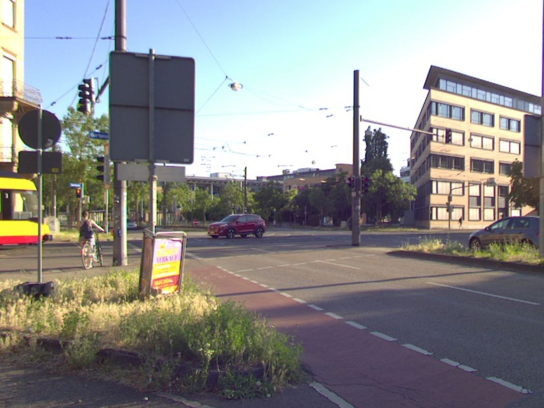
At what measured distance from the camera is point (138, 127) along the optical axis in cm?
807

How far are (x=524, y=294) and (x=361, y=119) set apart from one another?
16.4m

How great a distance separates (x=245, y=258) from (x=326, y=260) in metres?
2.98

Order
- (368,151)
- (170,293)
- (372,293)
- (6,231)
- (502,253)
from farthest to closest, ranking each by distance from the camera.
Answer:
(368,151) → (6,231) → (502,253) → (372,293) → (170,293)

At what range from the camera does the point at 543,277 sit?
1063 cm

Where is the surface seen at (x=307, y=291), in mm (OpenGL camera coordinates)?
(682, -1607, -9745)

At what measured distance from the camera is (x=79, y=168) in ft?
146

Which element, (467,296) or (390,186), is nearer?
(467,296)

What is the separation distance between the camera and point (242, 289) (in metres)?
10.1

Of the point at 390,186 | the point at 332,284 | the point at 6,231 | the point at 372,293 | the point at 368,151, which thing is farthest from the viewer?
the point at 368,151

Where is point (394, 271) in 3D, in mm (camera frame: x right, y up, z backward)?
(3018, -1619, -12355)

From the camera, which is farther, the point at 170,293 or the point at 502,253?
the point at 502,253

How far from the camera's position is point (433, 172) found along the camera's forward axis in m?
68.6

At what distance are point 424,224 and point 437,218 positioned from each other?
5.29 metres

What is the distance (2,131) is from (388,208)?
181 ft

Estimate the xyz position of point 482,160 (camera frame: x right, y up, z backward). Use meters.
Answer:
(31.59, 6.29, -75.03)

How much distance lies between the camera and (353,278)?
11485 millimetres

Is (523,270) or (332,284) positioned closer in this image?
(332,284)

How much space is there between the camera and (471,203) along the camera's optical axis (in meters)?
73.4

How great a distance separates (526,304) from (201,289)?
5.43 m

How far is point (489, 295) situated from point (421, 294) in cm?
114

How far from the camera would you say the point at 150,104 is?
26.2 ft

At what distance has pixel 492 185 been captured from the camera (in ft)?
206
